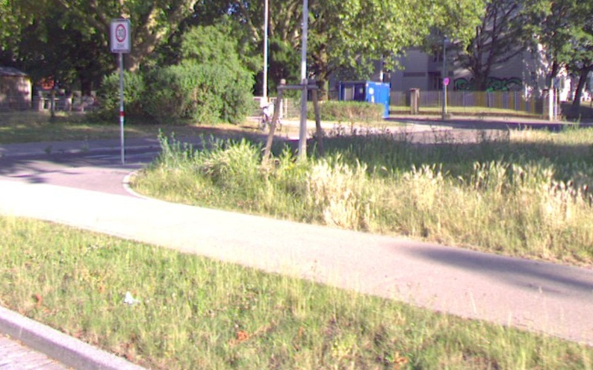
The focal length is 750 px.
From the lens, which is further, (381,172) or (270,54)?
(270,54)

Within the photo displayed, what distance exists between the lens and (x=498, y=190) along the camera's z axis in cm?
781

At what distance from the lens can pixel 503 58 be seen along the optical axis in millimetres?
67377

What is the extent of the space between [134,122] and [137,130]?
2752mm

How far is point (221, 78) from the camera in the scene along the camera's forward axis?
100ft

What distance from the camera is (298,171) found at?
33.0 ft

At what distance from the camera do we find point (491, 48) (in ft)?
200

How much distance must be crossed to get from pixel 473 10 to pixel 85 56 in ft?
102

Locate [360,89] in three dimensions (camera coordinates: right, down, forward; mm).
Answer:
(4702, -6708, 53595)

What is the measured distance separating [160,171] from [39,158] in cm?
676

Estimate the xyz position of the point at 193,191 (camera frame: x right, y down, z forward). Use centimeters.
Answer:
(-137, 7, 1028)

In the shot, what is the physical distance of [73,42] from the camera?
52.5m

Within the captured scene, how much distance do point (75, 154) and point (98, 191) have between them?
27.1 ft

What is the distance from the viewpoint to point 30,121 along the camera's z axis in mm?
26688

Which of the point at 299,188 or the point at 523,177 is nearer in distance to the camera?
the point at 523,177

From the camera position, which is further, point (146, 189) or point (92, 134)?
point (92, 134)

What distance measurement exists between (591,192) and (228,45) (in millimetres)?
26638

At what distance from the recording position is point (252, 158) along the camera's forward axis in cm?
1059

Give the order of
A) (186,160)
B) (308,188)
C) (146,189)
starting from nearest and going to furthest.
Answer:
(308,188) → (146,189) → (186,160)

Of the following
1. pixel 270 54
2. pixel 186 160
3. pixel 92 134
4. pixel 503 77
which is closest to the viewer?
pixel 186 160

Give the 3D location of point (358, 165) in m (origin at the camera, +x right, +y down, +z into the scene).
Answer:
(0.83, -0.24, 9.89)

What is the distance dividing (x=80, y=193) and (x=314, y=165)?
10.1 ft

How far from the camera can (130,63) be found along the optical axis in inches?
1332
